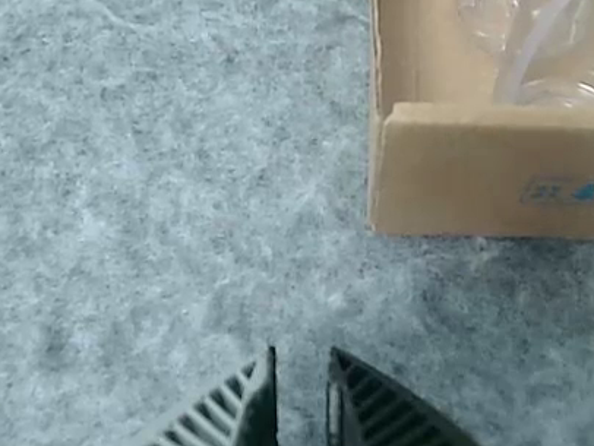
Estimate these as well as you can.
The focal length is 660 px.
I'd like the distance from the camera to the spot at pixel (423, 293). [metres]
Somewhere near 0.165 metres.
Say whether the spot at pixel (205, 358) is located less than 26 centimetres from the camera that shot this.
Yes.
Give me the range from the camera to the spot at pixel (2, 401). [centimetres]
Estimated at 16.7 centimetres.
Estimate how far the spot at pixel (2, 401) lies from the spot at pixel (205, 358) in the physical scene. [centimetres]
Roughly 5.1 centimetres in a straight line.
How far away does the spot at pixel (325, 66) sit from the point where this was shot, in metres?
Roughly 0.192 metres.
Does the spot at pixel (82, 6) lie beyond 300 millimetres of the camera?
No.
